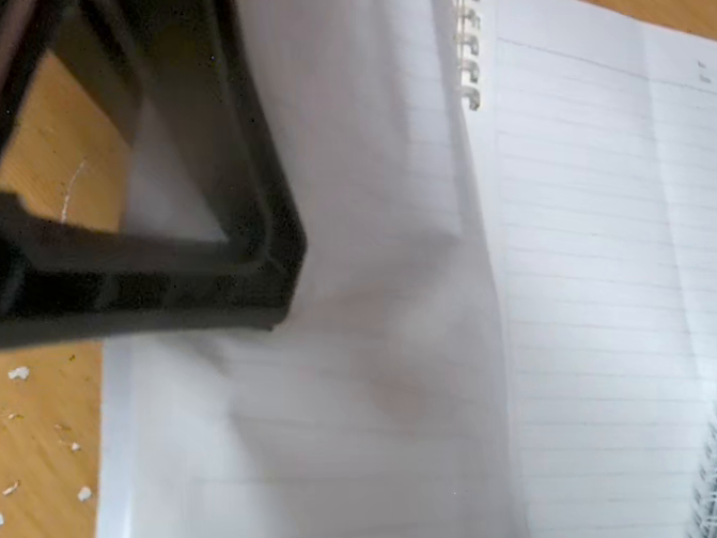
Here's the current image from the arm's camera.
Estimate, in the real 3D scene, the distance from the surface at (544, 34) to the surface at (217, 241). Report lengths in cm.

Roughly 30.4 cm.

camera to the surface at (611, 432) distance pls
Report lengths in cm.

29.4 cm.

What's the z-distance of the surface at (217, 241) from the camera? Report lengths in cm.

Estimated at 11.3 cm.

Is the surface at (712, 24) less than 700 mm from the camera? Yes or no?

Yes.

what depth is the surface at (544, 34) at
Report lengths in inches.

That's 15.0 in.

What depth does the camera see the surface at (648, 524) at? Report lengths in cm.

Somewhere near 28.3 cm.

